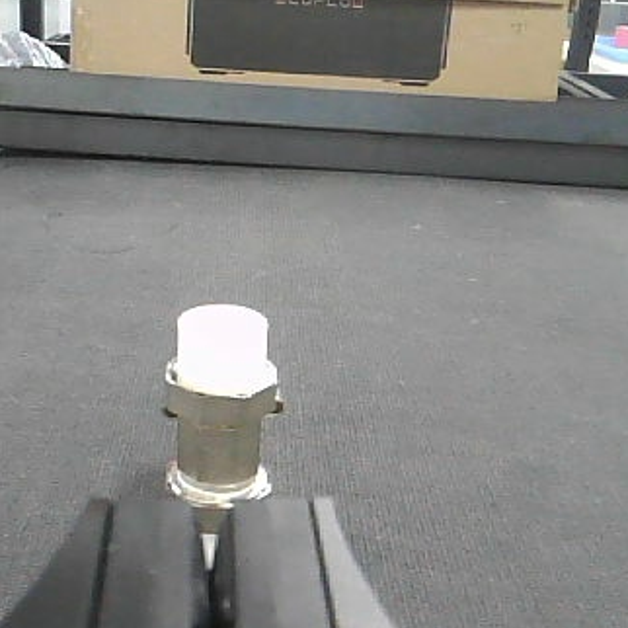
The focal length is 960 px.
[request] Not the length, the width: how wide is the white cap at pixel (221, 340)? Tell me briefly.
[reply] My estimate is 30 mm.
